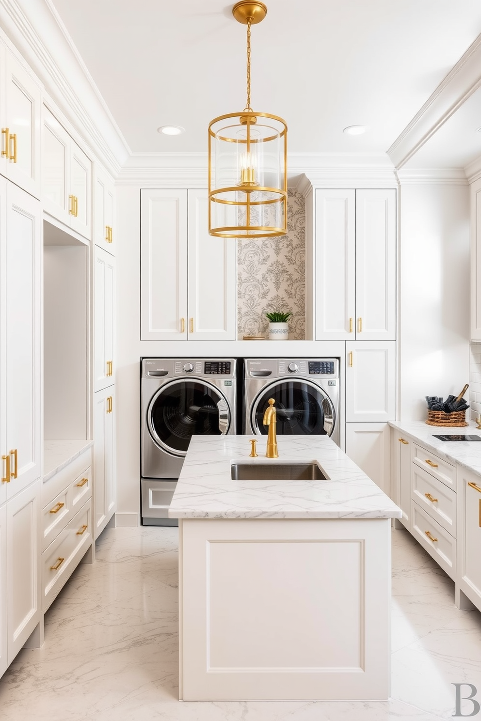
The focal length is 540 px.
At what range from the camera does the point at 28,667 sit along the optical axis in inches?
82.4

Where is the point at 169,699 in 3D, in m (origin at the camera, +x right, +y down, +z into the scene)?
(-0.25, 1.19, 1.87)

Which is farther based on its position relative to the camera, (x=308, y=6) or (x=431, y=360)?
(x=431, y=360)

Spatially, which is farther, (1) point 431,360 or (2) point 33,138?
(1) point 431,360

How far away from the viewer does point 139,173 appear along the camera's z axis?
3711 millimetres

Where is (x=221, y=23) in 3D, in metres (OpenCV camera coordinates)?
(-0.08, -1.34, 2.12)

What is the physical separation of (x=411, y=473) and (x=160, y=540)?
5.40 ft

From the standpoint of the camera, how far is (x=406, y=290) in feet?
12.1

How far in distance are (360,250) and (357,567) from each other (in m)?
2.50

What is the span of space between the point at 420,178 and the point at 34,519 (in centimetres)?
317

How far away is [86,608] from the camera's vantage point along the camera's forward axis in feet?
8.41

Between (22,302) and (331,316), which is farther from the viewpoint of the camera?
(331,316)

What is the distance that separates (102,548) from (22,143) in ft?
7.86

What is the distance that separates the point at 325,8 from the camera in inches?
79.4

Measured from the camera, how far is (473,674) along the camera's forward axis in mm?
2021

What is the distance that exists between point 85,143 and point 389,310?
2.22 m

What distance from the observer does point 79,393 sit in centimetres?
301

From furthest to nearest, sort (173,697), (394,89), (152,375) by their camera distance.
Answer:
(152,375) → (394,89) → (173,697)

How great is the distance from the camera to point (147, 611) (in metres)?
2.53

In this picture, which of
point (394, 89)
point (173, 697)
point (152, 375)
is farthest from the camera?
point (152, 375)

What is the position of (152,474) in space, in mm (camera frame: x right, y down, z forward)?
(-607, 792, 3709)

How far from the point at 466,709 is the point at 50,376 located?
2.45m

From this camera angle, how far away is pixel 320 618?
69.4 inches
